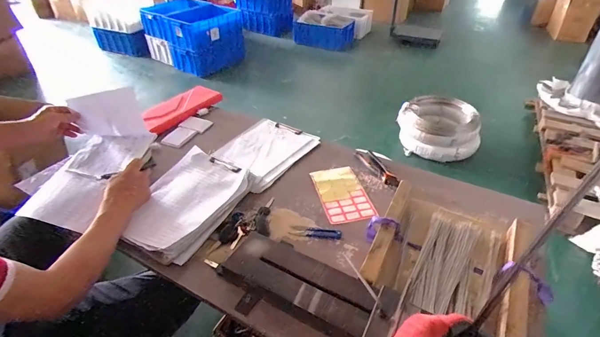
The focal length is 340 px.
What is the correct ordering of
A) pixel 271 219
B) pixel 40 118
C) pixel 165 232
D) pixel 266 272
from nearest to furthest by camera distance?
1. pixel 266 272
2. pixel 165 232
3. pixel 271 219
4. pixel 40 118

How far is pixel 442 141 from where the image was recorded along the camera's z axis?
6.025ft

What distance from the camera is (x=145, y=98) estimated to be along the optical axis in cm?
239.9

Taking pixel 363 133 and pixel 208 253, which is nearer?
pixel 208 253

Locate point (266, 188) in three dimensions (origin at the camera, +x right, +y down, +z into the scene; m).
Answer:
(-0.084, 0.049, 0.850)

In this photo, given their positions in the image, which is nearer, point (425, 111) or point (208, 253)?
point (208, 253)

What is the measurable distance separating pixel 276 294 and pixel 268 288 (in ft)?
0.057

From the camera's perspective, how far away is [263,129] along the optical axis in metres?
1.036

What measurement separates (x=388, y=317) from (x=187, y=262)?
40.1 cm

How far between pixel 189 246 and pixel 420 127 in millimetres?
1519

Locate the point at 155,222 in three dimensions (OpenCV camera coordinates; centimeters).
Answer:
(-31.2, 11.7, 73.6)

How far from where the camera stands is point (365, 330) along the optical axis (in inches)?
20.97

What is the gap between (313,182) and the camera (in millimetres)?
864

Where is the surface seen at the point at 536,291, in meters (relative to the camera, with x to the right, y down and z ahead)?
(0.421, 0.220, 0.606)

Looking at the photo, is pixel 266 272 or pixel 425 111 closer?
pixel 266 272

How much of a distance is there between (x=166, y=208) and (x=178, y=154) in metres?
0.276

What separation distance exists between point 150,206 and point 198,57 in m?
2.022

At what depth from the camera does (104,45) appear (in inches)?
86.39

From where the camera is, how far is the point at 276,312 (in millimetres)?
607

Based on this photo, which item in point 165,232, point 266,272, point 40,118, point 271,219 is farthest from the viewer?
point 40,118

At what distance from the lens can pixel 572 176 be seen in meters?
1.597

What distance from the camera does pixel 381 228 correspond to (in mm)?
676

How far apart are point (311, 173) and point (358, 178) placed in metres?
0.123
